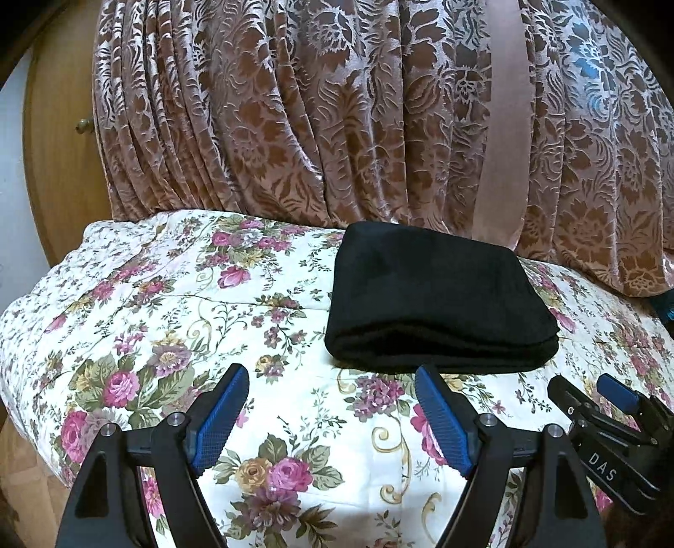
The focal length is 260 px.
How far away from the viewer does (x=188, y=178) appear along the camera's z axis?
0.51 metres

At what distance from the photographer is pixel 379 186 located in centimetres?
49.0

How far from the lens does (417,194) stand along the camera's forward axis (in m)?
0.49

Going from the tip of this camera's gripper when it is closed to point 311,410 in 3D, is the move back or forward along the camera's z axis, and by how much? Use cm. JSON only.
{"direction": "forward", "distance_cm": 8.4}

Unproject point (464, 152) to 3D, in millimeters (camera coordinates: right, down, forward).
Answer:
(282, -299, 436)

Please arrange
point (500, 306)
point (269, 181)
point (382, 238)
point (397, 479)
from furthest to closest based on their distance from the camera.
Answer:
point (269, 181) > point (382, 238) > point (500, 306) > point (397, 479)

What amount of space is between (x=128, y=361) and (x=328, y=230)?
442mm

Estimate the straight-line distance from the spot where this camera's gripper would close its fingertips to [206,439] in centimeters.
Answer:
7.7

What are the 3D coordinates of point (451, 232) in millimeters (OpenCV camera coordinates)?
(267, -136, 518)

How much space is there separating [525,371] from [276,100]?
56.6 centimetres

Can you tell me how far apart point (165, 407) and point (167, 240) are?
1.376 ft

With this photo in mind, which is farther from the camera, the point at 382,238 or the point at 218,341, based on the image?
the point at 382,238

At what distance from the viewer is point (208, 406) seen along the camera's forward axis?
0.08 meters

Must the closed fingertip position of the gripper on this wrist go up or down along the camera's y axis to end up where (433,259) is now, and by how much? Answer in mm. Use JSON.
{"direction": "up", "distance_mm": 78}

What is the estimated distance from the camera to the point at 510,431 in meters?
0.06

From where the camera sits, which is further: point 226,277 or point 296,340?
point 226,277

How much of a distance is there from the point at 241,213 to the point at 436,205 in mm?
452

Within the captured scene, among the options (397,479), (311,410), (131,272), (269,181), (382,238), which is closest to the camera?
(397,479)

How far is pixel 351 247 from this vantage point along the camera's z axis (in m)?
0.32

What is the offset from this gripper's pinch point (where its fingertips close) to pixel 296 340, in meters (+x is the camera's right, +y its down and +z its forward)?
(-0.039, 0.018, 0.154)

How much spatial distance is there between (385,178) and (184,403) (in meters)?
0.50

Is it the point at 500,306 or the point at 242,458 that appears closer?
the point at 242,458

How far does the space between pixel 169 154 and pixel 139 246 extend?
0.735 ft

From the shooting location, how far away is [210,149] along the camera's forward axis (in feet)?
1.48

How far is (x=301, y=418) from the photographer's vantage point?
20.7 centimetres

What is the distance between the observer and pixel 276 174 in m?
0.48

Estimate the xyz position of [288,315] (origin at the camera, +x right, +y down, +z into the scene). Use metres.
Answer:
(-0.053, 0.027, 0.316)
